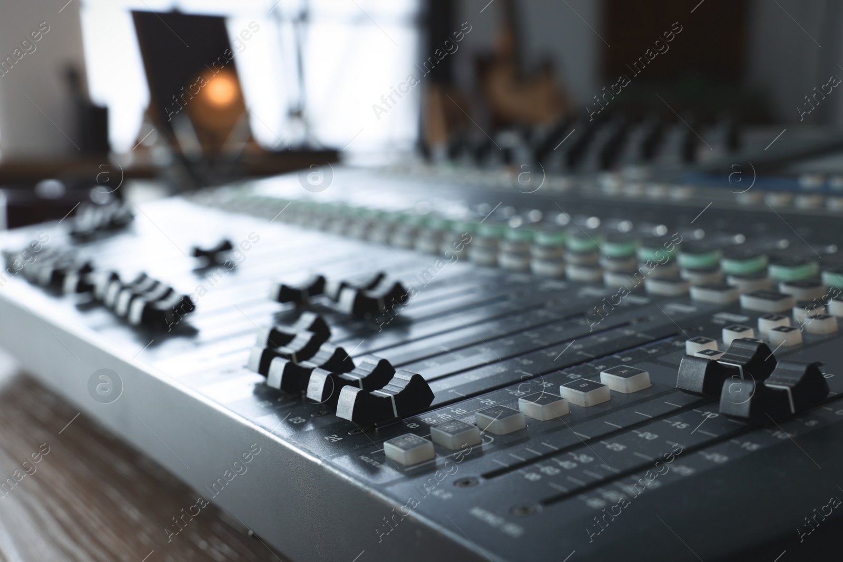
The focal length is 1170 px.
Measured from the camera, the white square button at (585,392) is 26 cm away.
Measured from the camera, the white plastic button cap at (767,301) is 30 cm away.
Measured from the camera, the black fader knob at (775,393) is 24 cm away.
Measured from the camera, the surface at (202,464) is 29 cm away.
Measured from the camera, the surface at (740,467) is 22 cm away.
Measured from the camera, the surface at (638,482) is 22 cm away.
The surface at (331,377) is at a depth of 27 cm.
